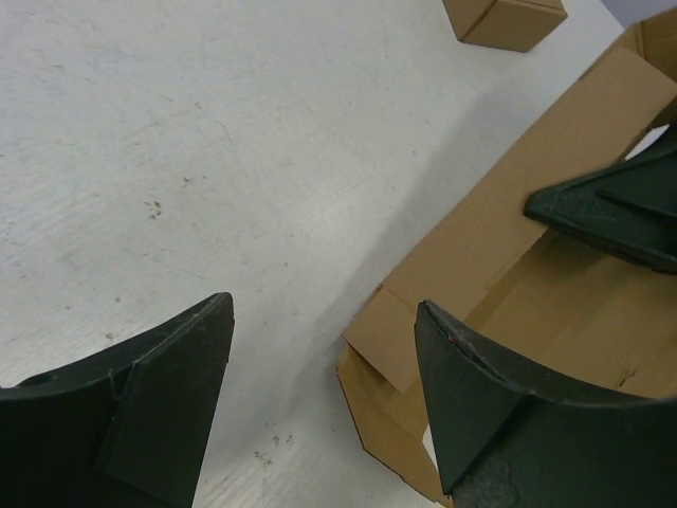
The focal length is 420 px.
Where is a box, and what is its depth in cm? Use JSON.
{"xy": [513, 25], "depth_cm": 39.3}
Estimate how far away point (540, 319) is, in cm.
30.1
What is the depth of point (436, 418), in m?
0.115
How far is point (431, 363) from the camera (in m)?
0.121
